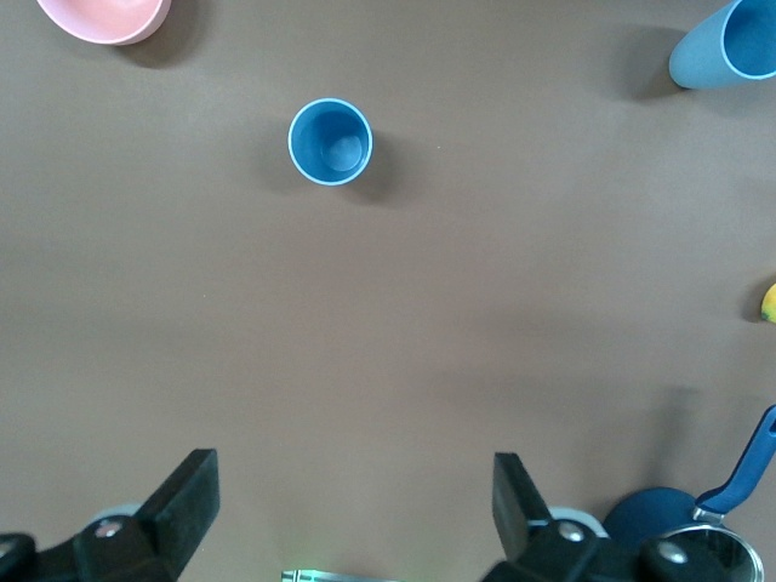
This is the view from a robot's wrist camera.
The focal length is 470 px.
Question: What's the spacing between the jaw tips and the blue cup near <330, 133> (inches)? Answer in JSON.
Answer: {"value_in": 17.3}

